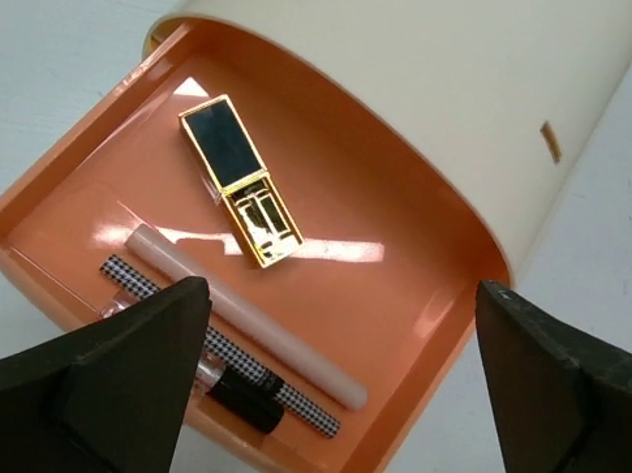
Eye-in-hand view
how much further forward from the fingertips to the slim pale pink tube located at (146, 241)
Roughly 5.3 centimetres
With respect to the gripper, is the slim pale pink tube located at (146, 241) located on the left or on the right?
Left
